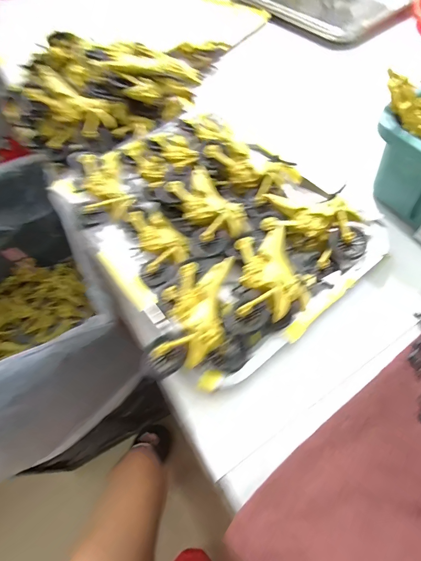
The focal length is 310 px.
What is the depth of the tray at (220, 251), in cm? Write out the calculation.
Edge pixels: (170, 123), (292, 343)
Actual span ~ 29.1 cm
Span in pixels = sqrt((292 - 170)**2 + (343 - 123)**2) = 252 px
Distance = focal length * actual span / span in pixels = 310 * 29.1 / 252 = 35.8 cm
